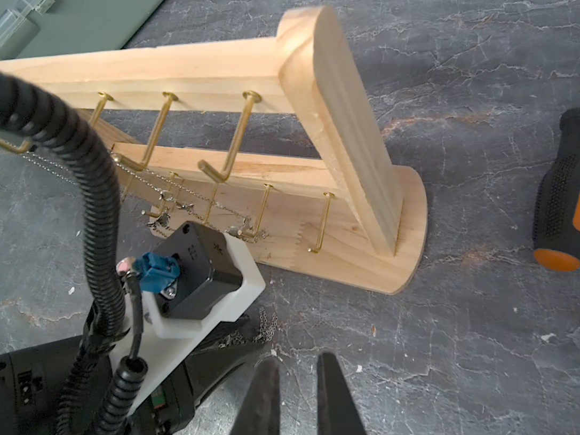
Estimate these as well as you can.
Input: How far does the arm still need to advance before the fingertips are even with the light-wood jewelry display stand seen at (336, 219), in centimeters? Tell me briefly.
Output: The light-wood jewelry display stand: 17.4 centimeters.
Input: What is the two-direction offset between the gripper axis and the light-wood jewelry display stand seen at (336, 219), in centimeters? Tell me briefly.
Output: Move 3.1 centimeters to the right and 5.7 centimeters down.
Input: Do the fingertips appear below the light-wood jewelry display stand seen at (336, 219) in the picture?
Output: Yes.
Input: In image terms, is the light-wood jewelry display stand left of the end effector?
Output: no
